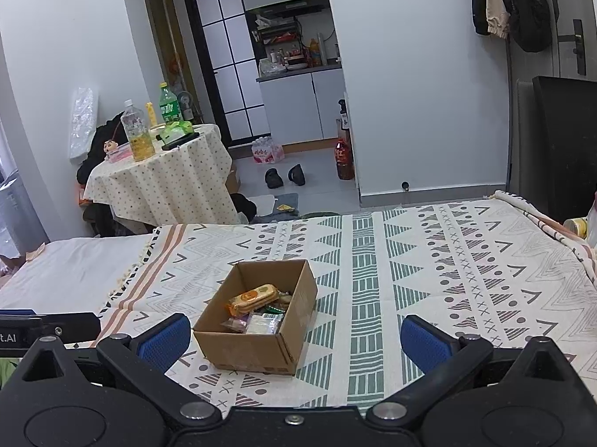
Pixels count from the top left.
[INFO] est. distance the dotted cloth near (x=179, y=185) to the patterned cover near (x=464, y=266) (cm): 95
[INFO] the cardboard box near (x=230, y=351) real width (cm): 18
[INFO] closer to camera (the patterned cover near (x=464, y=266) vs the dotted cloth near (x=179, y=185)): patterned cover
